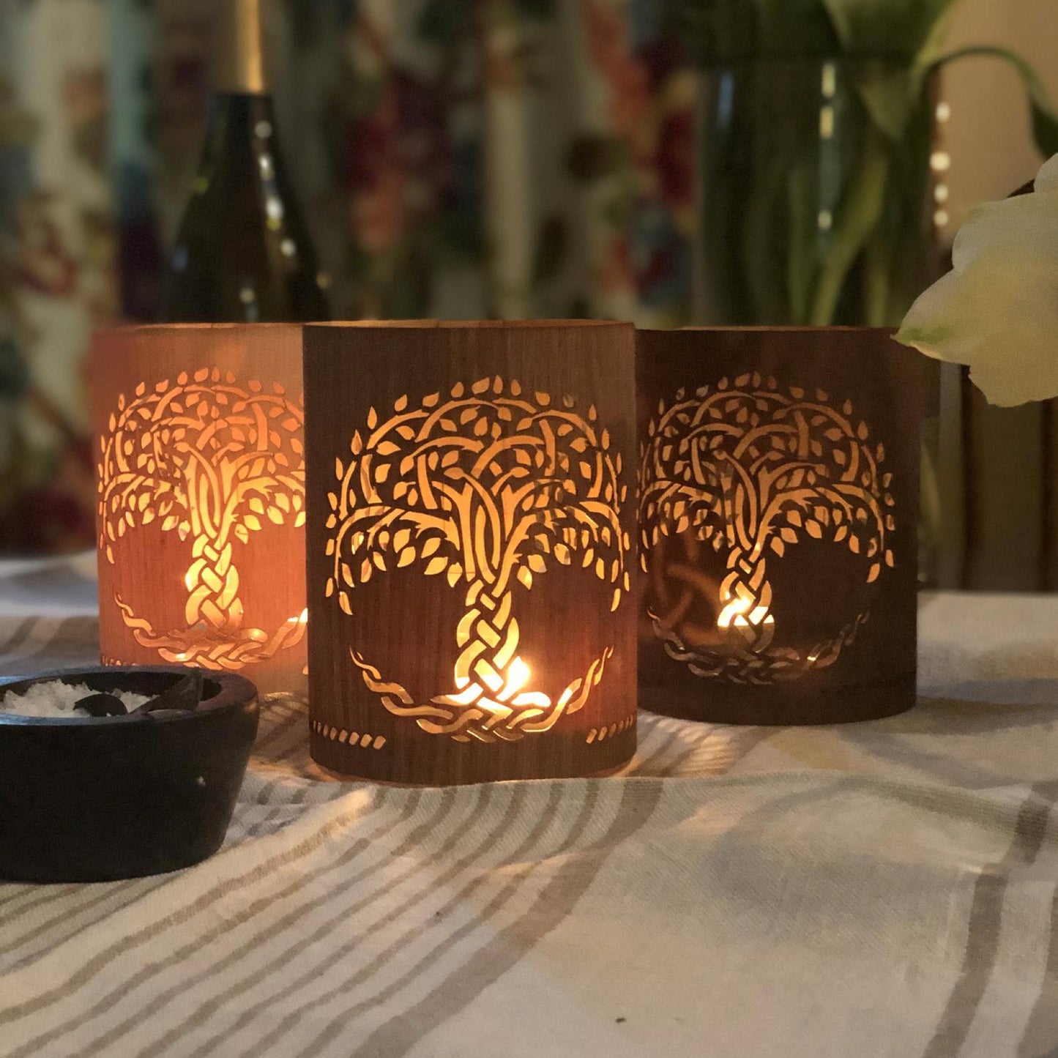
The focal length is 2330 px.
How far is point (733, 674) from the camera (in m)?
0.588
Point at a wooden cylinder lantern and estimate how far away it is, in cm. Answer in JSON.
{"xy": [470, 550], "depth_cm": 52.5}
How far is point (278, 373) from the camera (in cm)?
60.6
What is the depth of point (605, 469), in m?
0.539
